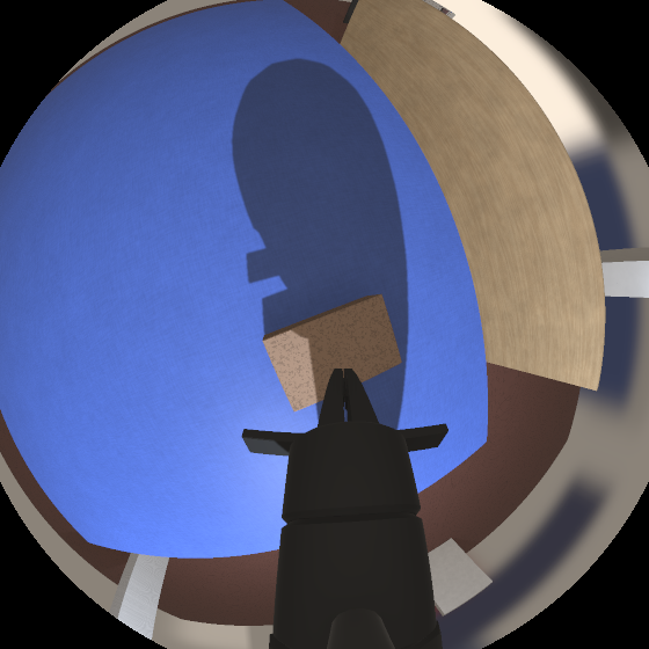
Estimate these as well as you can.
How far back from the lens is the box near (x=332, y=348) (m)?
0.190 metres
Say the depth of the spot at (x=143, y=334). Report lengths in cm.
18.2 centimetres
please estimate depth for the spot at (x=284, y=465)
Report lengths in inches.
8.9 inches
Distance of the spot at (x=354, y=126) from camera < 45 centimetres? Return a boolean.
true
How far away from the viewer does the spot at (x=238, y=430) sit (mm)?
211 millimetres
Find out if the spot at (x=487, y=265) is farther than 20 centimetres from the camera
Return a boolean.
true
